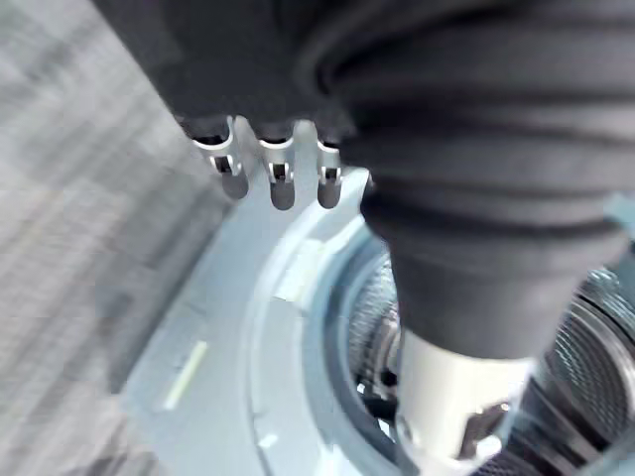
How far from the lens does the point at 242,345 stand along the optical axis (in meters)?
0.364

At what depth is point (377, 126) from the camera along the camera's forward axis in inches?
2.23

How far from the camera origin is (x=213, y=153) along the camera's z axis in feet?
0.428

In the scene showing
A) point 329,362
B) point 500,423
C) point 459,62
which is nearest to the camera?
point 459,62

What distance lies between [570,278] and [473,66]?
40mm

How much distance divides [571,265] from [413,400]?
4.9 centimetres

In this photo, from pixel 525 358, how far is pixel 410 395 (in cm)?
2.8

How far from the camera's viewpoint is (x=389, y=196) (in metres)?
0.060

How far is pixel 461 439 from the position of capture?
80 millimetres

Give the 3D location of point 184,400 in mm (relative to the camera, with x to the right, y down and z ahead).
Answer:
(-174, 190, 369)

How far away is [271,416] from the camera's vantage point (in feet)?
1.009

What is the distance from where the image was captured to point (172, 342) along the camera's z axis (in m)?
0.442

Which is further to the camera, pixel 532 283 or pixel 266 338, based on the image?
pixel 266 338

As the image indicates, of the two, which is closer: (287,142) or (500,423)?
(500,423)

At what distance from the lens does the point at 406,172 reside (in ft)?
0.182

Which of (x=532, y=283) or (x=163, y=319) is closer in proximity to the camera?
(x=532, y=283)

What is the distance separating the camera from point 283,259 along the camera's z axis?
39.8 cm

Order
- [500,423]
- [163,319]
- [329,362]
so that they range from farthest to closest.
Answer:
[163,319], [329,362], [500,423]

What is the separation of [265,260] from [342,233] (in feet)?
0.382

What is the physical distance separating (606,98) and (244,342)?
378 millimetres

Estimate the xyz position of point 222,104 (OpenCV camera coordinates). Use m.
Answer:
(-0.025, -0.035, 0.073)

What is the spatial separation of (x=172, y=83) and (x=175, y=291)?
0.453m

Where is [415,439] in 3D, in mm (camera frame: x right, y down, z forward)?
(27, 57, 88)
